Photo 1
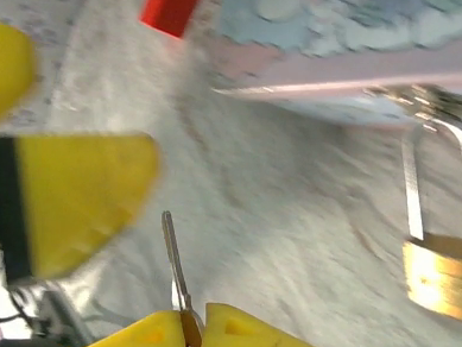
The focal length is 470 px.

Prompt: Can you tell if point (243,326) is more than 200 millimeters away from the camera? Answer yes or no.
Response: no

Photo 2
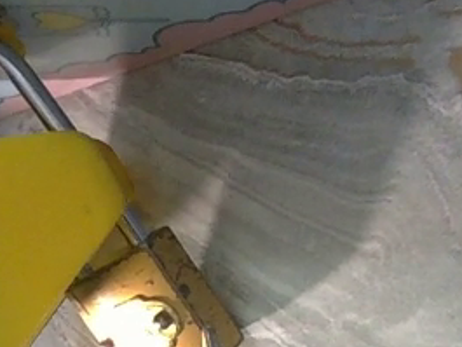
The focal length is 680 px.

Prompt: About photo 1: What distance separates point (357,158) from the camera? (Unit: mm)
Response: Looks like 225 millimeters.

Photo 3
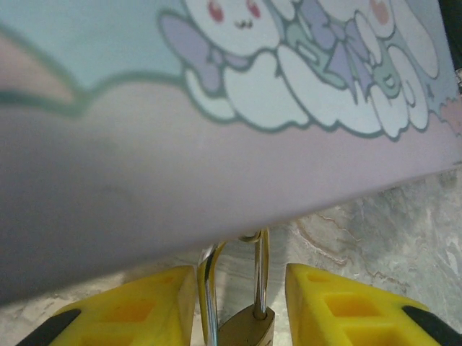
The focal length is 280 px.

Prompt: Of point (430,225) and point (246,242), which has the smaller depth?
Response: Looks like point (246,242).

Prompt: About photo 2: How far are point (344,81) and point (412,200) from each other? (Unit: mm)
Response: Somewhere around 24 millimeters.

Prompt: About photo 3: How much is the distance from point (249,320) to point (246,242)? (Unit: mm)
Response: Approximately 31 millimeters.

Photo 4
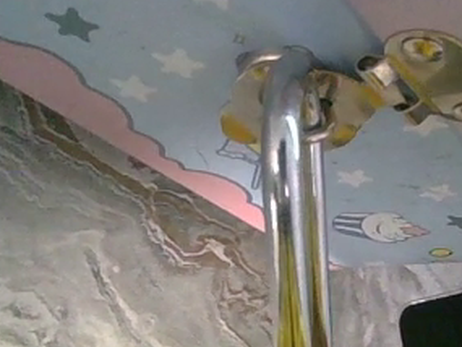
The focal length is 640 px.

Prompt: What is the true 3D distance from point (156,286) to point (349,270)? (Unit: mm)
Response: ~89 millimeters

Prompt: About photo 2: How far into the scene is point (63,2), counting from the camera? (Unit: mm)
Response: Its depth is about 122 millimeters.

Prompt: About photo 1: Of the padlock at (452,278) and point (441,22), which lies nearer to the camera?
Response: Point (441,22) is closer to the camera.

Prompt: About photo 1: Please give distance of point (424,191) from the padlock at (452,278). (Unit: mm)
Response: roughly 43 millimeters

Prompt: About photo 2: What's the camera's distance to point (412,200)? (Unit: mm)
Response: Approximately 107 millimeters.

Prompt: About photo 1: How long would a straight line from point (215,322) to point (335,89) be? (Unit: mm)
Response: The distance is about 91 millimeters.

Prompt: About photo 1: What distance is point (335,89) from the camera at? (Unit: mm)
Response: 149 millimeters or so.

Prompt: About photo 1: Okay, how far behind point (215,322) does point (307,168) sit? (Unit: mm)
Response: Estimated 163 millimeters.

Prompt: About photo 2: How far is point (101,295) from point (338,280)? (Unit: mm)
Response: 44 millimeters

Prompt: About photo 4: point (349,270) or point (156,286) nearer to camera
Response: Point (156,286) is nearer.

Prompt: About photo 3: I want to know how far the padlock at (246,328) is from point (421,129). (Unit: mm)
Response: That's roughly 87 millimeters.

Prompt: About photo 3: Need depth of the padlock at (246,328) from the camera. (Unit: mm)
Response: Close to 104 millimeters.

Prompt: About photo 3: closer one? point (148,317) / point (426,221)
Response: It looks like point (148,317) is nearer.

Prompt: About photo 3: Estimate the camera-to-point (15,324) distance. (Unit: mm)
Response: 72 millimeters, roughly.

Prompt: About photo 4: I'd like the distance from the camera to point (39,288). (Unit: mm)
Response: Around 135 millimeters.

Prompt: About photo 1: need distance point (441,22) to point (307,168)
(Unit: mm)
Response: Around 132 millimeters.

